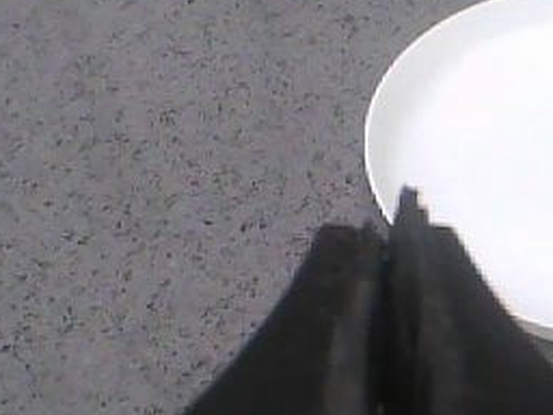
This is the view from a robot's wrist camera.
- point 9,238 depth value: 16 inches
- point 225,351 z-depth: 15 inches
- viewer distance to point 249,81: 18 inches
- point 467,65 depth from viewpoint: 17 inches
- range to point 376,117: 16 inches
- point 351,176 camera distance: 16 inches
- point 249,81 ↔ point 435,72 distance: 3 inches
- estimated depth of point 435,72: 17 inches
